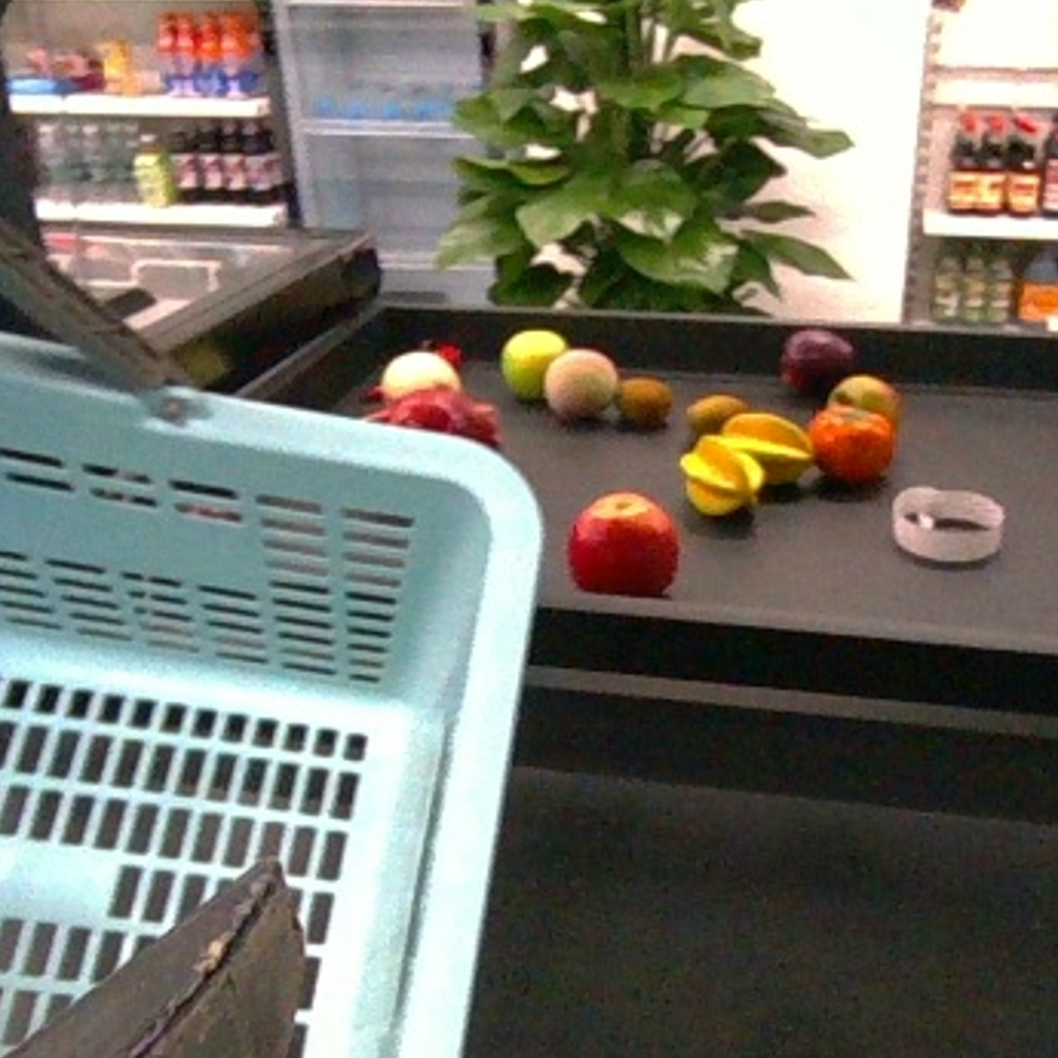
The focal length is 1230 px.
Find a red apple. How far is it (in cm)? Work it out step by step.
Position in the image: (627, 544)
Edge pixels: (568, 544), (679, 544)
Apparent size = 679 - 568 = 111 px
Physical size ~ 9.0 cm
Depth = focal length * physical size / apparent size = 1230 * 9.0 / 111 = 99.7 cm
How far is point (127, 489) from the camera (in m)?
0.464
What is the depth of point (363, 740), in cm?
58.9
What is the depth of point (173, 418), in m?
0.432
